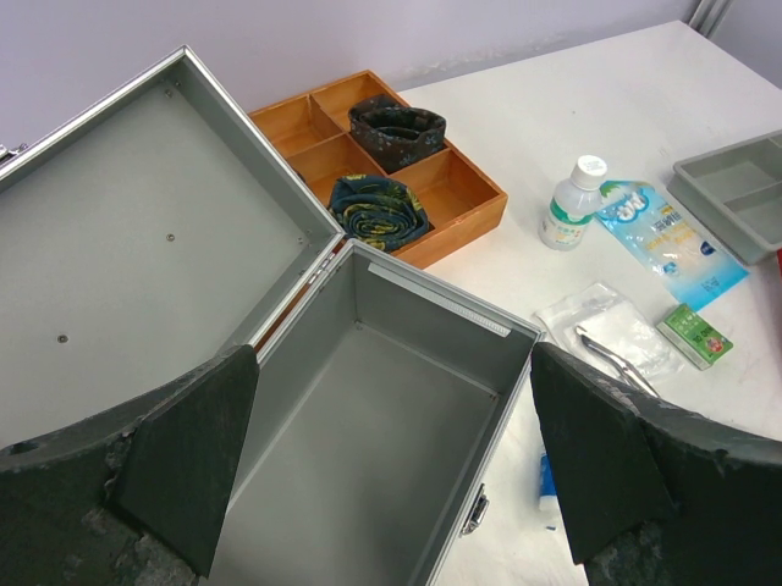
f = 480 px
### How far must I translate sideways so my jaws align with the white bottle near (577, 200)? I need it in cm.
right by 17.6

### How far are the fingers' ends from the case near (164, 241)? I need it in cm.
21.9

